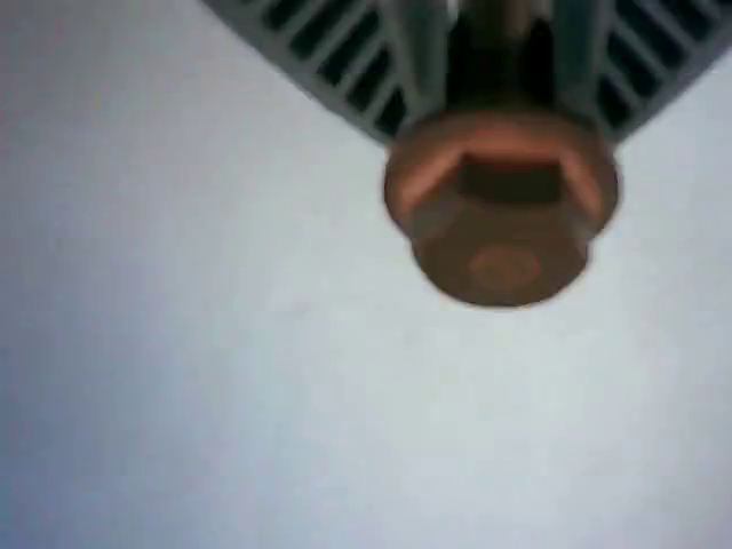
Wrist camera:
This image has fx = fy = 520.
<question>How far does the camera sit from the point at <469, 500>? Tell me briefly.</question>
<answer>Looks like 23.2 cm.</answer>
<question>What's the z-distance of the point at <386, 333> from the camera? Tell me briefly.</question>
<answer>Maybe 21.5 cm.</answer>
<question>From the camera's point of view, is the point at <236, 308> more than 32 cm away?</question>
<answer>no</answer>
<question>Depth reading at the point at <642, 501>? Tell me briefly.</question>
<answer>Roughly 24.2 cm.</answer>
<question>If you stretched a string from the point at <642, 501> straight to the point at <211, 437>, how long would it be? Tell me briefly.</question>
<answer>Roughly 19.9 cm.</answer>
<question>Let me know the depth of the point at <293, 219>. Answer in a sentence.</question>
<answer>I'd estimate 20.2 cm.</answer>
